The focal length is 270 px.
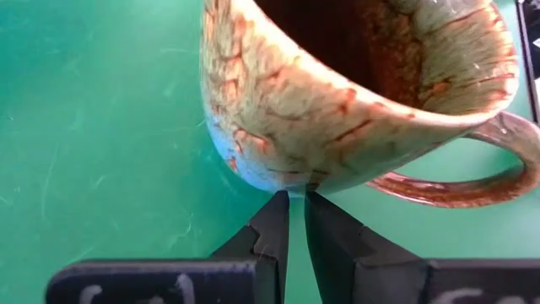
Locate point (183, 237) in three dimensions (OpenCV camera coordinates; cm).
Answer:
(-4.4, 4.1, 13.4)

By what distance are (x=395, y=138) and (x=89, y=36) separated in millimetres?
186

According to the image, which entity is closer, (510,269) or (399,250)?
(510,269)

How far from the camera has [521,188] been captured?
9.5 cm

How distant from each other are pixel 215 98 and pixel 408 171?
162 mm

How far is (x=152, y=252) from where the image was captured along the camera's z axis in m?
0.128

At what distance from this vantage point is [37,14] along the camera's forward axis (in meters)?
0.160

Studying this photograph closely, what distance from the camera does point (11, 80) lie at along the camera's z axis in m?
0.140

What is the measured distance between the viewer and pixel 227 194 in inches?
5.88

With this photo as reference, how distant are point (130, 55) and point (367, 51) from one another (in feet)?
0.455

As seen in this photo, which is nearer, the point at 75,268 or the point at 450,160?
the point at 75,268

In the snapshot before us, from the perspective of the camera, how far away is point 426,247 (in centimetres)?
17.5

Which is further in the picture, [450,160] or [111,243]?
[450,160]

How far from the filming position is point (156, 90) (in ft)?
0.533

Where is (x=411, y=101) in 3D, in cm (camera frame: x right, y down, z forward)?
(5.9, -2.3, 11.6)

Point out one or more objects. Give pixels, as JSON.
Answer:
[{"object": "handle", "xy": [472, 182]}]

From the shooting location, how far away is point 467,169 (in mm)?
214

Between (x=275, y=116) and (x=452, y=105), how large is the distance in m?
0.066
